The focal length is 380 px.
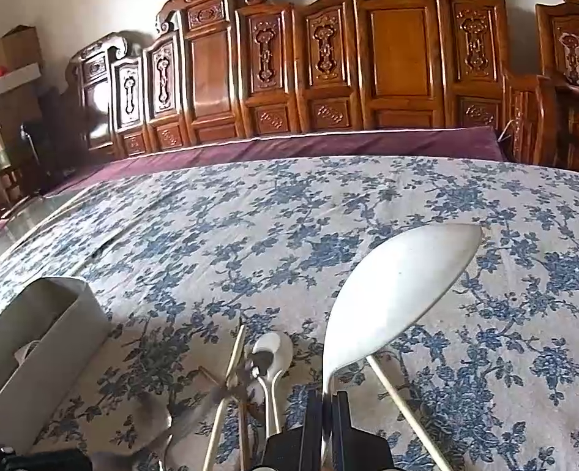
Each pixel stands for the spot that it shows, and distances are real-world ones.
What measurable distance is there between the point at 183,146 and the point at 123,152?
1.238 feet

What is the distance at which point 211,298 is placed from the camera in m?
0.345

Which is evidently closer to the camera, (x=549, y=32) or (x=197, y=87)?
(x=549, y=32)

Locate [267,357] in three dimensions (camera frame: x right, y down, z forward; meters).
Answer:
(-0.016, 0.086, 0.257)

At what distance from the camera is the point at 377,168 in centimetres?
55.4

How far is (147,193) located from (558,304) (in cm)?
66.6

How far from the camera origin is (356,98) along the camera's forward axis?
1186mm

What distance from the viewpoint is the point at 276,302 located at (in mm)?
321

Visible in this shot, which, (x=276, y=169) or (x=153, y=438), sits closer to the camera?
(x=153, y=438)

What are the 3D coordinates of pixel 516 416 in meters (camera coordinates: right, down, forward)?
(0.138, 0.104, 0.178)

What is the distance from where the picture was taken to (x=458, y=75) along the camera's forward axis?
3.365 ft

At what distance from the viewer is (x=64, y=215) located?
726mm

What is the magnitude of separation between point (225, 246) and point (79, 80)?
1.842 m

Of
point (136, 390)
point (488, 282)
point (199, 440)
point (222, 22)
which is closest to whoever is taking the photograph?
point (199, 440)

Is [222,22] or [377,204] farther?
[222,22]

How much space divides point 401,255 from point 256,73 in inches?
53.20

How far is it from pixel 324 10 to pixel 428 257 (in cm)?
131.5

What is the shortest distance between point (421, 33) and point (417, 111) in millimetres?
271

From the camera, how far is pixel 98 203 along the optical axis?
726 millimetres

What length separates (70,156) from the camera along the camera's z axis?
1.821 metres

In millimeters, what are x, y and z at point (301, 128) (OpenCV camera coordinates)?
(36, -378, 1299)

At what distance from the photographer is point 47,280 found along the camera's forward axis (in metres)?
0.352

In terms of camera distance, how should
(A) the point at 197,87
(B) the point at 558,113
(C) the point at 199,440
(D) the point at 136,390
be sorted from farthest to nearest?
(A) the point at 197,87 > (B) the point at 558,113 > (D) the point at 136,390 > (C) the point at 199,440
